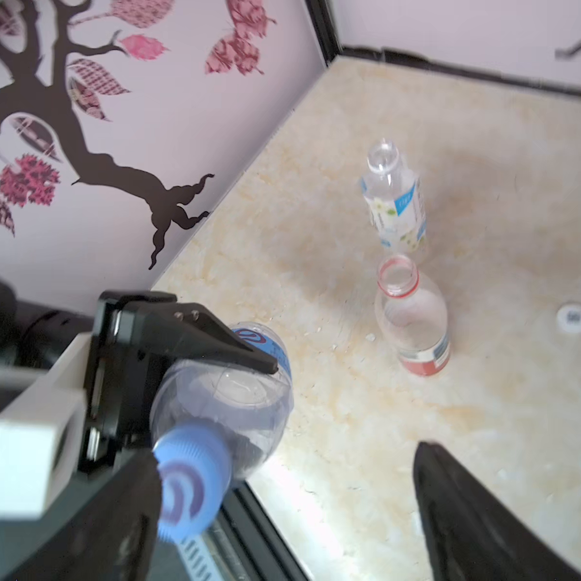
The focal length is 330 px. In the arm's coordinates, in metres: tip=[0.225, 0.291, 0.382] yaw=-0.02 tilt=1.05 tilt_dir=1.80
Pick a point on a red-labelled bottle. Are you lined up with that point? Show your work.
Red-labelled bottle: pixel (413, 322)
Spot straight below the gripper: (408, 484)
Gap right in the picture ≈ 0.039 m
Gap up in the picture ≈ 0.113 m
Picture right, in the arm's axes = (cos(yaw), sin(yaw)) = (cos(-0.02), sin(-0.02)) = (1.000, -0.020)
Picture up, in the arm's axes = (-sin(yaw), cos(yaw)) = (0.020, 1.000)
Move = gap right · picture right + gap up · picture up = 0.039 · (1.000, -0.020) + 0.113 · (0.020, 1.000) = (0.041, 0.112) m
Target = tip + move = (0.225, 0.291) + (0.041, 0.112) = (0.266, 0.403) m
Distance to move = √(0.041² + 0.112²) = 0.119 m
Lined up (within 0.02 m)? 0.119 ≥ 0.02, so no
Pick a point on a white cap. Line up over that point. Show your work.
White cap: pixel (573, 317)
Spot straight below the gripper: (408, 484)
Gap right in the picture ≈ 0.209 m
Gap up in the picture ≈ 0.154 m
Picture right, in the arm's axes = (cos(yaw), sin(yaw)) = (cos(-0.02), sin(-0.02)) = (1.000, -0.020)
Picture up, in the arm's axes = (-sin(yaw), cos(yaw)) = (0.020, 1.000)
Move = gap right · picture right + gap up · picture up = 0.209 · (1.000, -0.020) + 0.154 · (0.020, 1.000) = (0.212, 0.150) m
Target = tip + move = (0.225, 0.291) + (0.212, 0.150) = (0.437, 0.441) m
Distance to move = √(0.212² + 0.150²) = 0.260 m
Lined up already (within 0.02 m)? 0.260 ≥ 0.02, so no
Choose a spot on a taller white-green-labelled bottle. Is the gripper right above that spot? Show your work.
Taller white-green-labelled bottle: pixel (392, 201)
Spot straight below the gripper: (408, 484)
Gap right in the picture ≈ 0.041 m, after correcting for the viewing angle (in raw pixels, the point is left of the landing spot)
Gap up in the picture ≈ 0.234 m
Picture right, in the arm's axes = (cos(yaw), sin(yaw)) = (cos(-0.02), sin(-0.02)) = (1.000, -0.020)
Picture up, in the arm's axes = (-sin(yaw), cos(yaw)) = (0.020, 1.000)
Move = gap right · picture right + gap up · picture up = 0.041 · (1.000, -0.020) + 0.234 · (0.020, 1.000) = (0.046, 0.233) m
Target = tip + move = (0.225, 0.291) + (0.046, 0.233) = (0.271, 0.524) m
Distance to move = √(0.046² + 0.233²) = 0.237 m
Lined up (within 0.02 m)? 0.237 ≥ 0.02, so no
